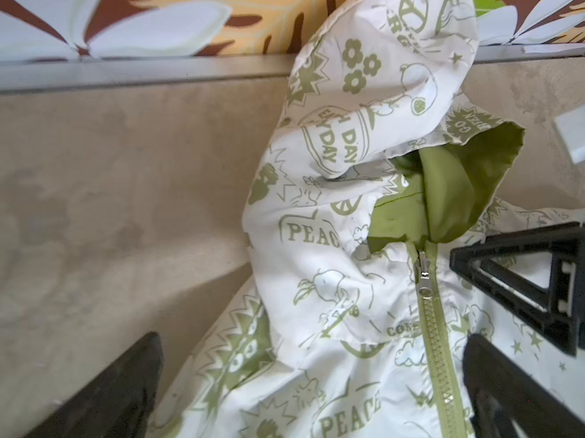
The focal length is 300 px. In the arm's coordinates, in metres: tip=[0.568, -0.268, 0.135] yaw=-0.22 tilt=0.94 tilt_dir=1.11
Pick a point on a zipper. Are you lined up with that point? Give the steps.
Zipper: pixel (433, 326)
Where the gripper would land if lowered straight down: (264, 342)
Offset right in the picture ~ 0.118 m
Offset up in the picture ~ 0.008 m
Picture right, in the arm's axes = (cos(yaw), sin(yaw)) = (cos(-0.22), sin(-0.22)) = (0.976, -0.218)
Picture up, in the arm's axes = (-sin(yaw), cos(yaw)) = (0.218, 0.976)
Move = offset right * picture right + offset up * picture up = 0.118 * (0.976, -0.218) + 0.008 * (0.218, 0.976) = (0.117, -0.018) m
Target = tip + move = (0.568, -0.268) + (0.117, -0.018) = (0.685, -0.286) m
Length of the move = sqrt(0.117**2 + (-0.018)**2) = 0.118 m
Lined up (within 0.02 m)? 0.118 >= 0.02, so no
